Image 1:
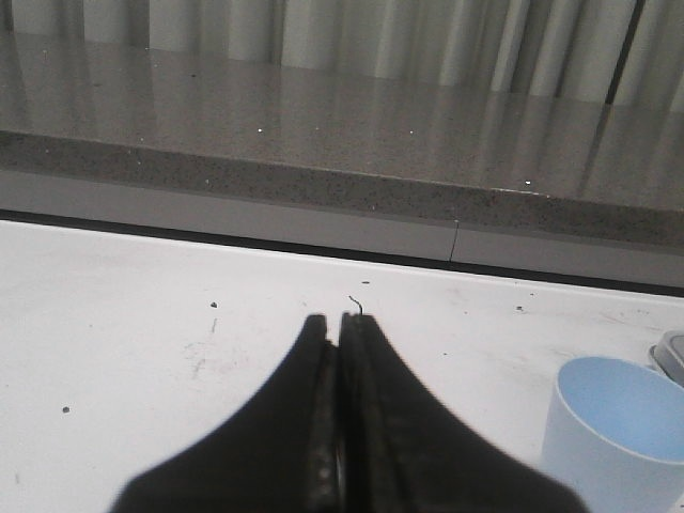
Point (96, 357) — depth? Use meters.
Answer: Approx. 0.373 m
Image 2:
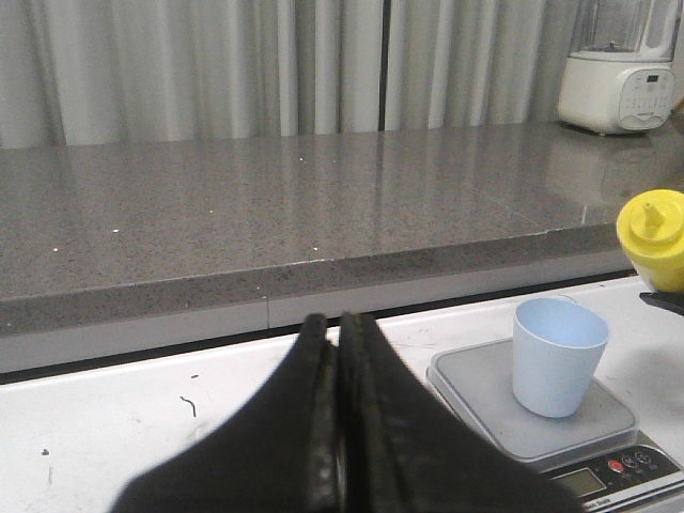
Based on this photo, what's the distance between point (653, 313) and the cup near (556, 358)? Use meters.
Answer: Approx. 0.356 m
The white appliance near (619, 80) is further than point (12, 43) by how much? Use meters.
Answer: Approx. 0.169 m
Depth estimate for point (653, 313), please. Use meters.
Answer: Approx. 0.688 m
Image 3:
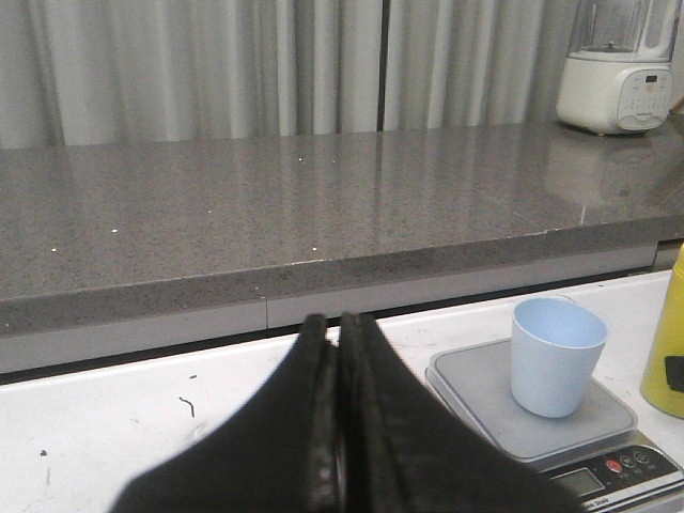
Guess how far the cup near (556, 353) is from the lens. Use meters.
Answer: Approx. 0.417 m
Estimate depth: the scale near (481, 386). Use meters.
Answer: Approx. 0.494 m
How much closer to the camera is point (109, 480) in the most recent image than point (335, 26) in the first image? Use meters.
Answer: 0.655 m
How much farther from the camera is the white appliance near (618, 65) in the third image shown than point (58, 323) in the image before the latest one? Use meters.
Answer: 0.614 m
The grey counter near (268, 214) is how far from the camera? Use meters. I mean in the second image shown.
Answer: Approx. 0.738 m
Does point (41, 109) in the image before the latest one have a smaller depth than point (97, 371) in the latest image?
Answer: No
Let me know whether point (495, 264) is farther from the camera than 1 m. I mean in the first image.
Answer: No
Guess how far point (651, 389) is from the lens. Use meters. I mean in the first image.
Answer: Approx. 0.284 m
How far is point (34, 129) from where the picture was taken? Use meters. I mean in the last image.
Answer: Approx. 1.053 m
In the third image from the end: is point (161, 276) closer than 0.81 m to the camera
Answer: Yes
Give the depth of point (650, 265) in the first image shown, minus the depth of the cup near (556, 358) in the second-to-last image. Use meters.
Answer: 0.124 m
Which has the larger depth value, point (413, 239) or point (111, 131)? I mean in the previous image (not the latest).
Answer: Point (111, 131)
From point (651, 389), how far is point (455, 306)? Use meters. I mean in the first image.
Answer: Approx. 0.216 m
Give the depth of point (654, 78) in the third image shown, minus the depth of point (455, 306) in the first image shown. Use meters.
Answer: 0.672 m
